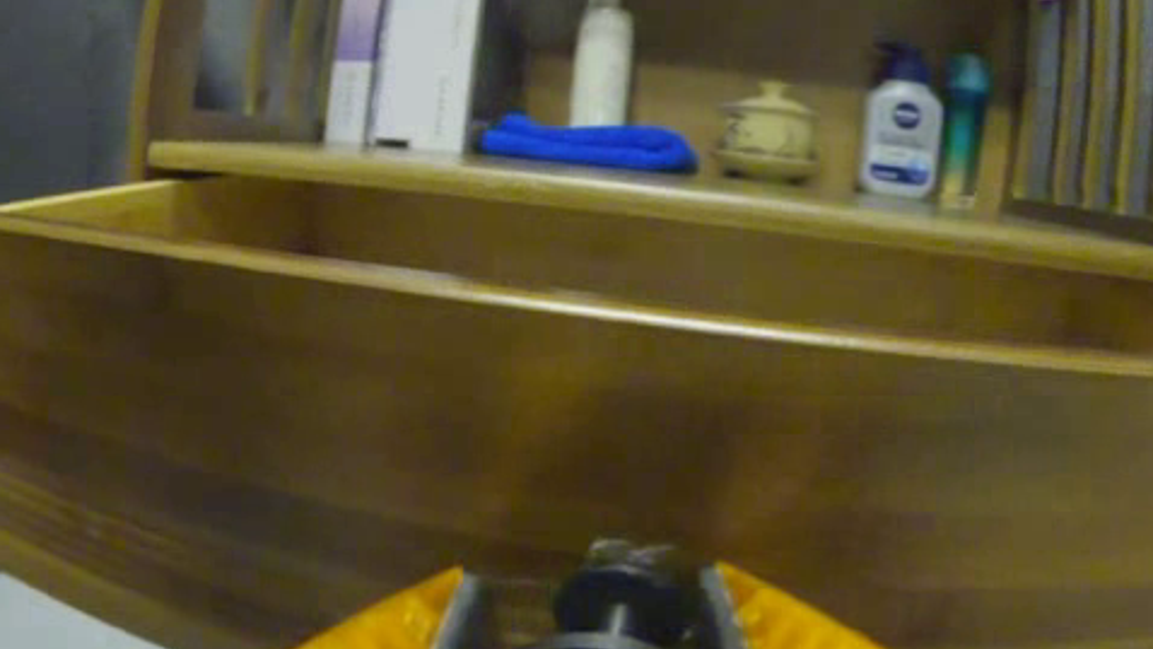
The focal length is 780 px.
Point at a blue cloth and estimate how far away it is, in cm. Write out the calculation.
Pixel: (625, 148)
Opposite edges: (484, 133), (693, 153)
Apparent span = √((693 - 484)² + (153 - 133)²) = 210 px
Physical span ≈ 13.9 cm
Distance = focal length · physical span / apparent span = 780 · 13.9 / 210 = 51.6 cm
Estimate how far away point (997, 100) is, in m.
0.593
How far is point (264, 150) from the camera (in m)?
0.341
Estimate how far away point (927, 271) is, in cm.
39.4
